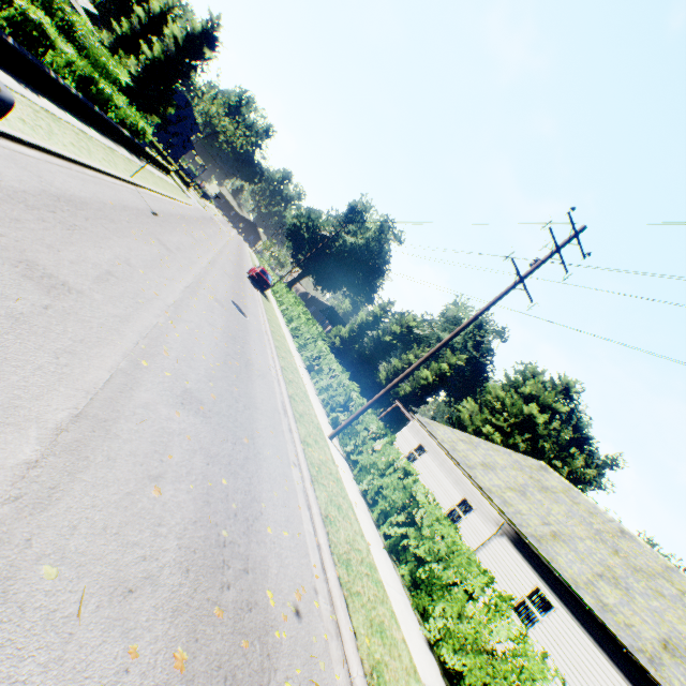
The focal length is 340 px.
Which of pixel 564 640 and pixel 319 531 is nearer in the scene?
pixel 319 531

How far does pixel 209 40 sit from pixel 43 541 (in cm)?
5513

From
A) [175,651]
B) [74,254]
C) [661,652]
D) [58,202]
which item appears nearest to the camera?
[175,651]

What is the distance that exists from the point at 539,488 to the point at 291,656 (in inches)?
794

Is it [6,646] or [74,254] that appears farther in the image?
[74,254]

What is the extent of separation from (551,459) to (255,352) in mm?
48087

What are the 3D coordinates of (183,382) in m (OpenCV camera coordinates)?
(-2.79, 0.69, 6.02)

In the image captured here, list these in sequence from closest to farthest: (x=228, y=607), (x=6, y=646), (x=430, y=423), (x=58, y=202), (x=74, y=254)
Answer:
1. (x=6, y=646)
2. (x=228, y=607)
3. (x=74, y=254)
4. (x=58, y=202)
5. (x=430, y=423)

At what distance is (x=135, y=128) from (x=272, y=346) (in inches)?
692

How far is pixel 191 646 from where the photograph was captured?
2.83 m

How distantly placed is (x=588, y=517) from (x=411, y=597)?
15.5 meters

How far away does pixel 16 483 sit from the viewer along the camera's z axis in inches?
101

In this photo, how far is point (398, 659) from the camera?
5.36m

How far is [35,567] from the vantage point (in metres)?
2.31

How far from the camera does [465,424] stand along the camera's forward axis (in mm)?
52375

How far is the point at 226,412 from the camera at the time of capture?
263 inches

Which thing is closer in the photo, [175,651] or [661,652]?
[175,651]

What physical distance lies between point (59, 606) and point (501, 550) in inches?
706

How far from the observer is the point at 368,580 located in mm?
6496

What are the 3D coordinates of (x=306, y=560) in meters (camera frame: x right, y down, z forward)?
(-0.58, 3.39, 5.35)

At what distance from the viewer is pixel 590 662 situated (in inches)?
459

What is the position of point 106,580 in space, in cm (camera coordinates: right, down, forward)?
(-181, 182, 263)

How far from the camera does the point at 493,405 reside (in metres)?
49.3
